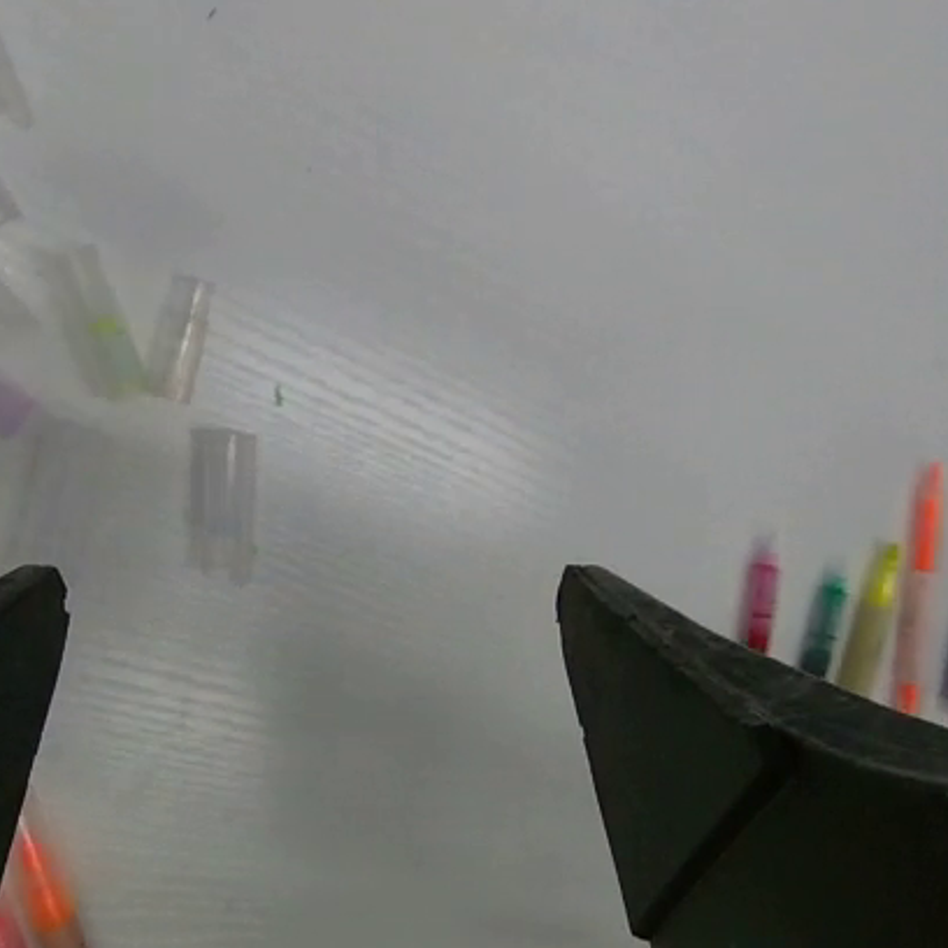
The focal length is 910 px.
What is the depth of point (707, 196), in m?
0.300
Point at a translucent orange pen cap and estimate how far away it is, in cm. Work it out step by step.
Pixel: (930, 484)
Endpoints: (924, 569), (931, 463)
Size in the image = sqrt((931 - 924)^2 + (569 - 463)^2) = 106 px
True size: about 4.4 cm
Distance from the camera = focal length * true size / size in the image = 910 * 4.4 / 106 = 37.8 cm
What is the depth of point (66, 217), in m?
0.224
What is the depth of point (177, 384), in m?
0.241
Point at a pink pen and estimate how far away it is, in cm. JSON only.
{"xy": [760, 598], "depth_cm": 33.7}
